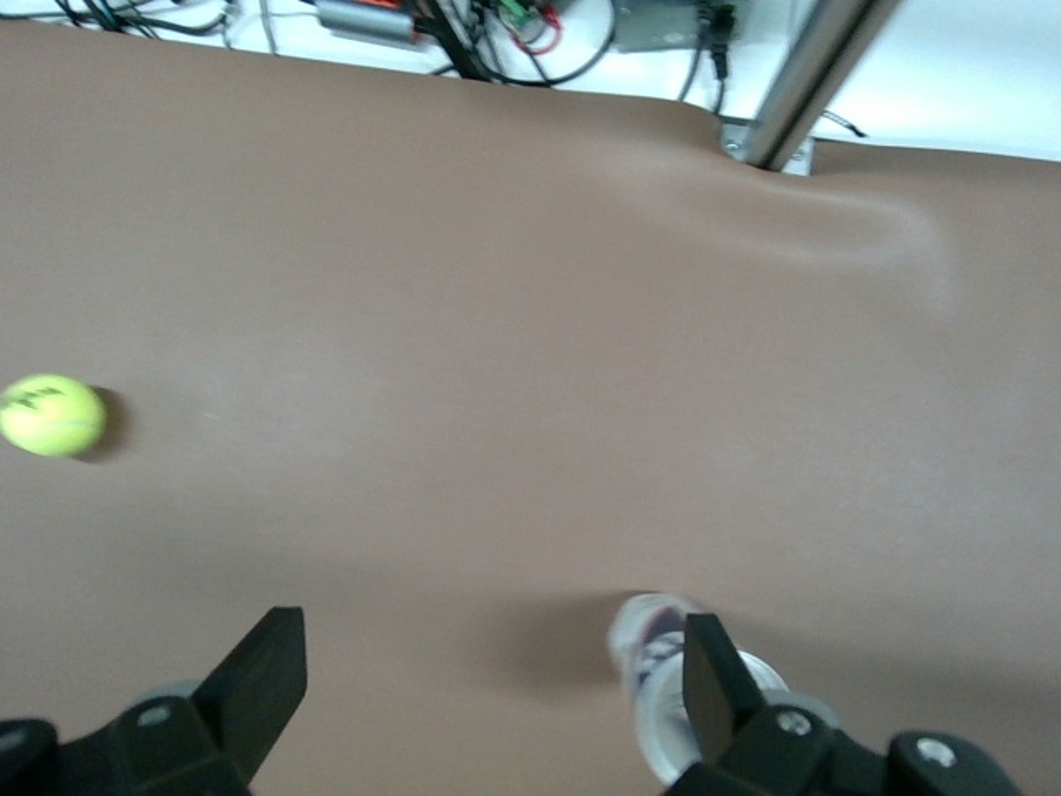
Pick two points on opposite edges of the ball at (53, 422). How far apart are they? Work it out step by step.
Physical size ≈ 6.8 cm
Opposite edges: (53, 375), (53, 456)
Size in the image = 456 − 375 = 81 px
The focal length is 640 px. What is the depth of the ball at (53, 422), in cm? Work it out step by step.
Depth = focal length × physical size ÷ size in the image = 640 × 6.8 ÷ 81 = 53.7 cm
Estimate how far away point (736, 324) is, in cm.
56.6
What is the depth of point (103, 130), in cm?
61.4
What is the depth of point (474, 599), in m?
0.542
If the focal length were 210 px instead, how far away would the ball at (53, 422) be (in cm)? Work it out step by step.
Depth = focal length × physical size ÷ size in the image = 210 × 6.8 ÷ 81 = 17.6 cm
